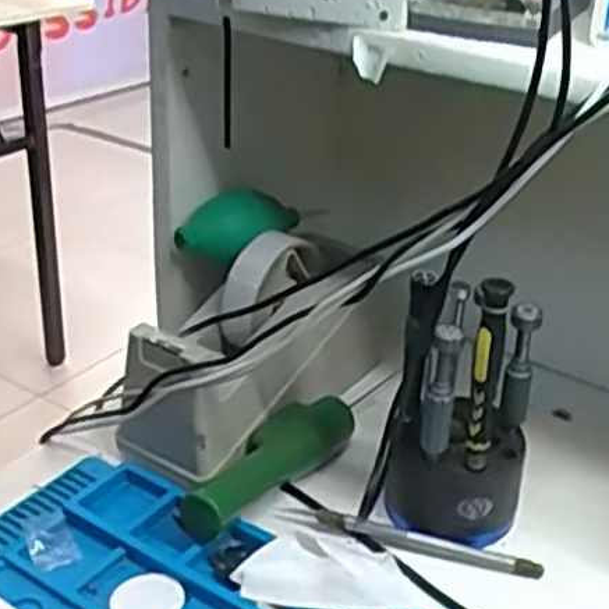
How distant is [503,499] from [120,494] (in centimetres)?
22.6

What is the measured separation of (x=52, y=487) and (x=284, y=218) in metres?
0.24

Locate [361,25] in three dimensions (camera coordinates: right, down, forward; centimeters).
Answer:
(2.9, -14.3, 47.8)

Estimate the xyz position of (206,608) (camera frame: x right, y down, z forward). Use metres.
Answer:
(-0.050, 0.156, 0.490)

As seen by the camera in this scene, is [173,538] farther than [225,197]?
No

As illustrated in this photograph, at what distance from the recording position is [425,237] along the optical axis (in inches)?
18.04

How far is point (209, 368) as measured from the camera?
0.53m

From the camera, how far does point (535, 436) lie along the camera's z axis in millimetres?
634

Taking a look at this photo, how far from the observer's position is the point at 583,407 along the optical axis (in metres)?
0.68

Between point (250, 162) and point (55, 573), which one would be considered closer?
point (55, 573)

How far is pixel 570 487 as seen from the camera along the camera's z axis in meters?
0.59

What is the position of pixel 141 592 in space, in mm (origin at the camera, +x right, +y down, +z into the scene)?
(-85, 151, 500)

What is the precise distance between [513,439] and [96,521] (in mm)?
244

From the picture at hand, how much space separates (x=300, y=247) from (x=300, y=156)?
76 millimetres

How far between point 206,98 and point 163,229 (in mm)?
95

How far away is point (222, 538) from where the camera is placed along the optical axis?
526 mm

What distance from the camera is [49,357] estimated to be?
2.05 m

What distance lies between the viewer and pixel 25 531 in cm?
53.7

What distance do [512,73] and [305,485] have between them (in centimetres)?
27.9

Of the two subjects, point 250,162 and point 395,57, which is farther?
point 250,162

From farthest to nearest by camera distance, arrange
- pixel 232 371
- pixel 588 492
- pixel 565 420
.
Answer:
pixel 565 420, pixel 588 492, pixel 232 371

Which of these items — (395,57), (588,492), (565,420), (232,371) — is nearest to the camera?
(395,57)

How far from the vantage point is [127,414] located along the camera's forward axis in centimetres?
56.9
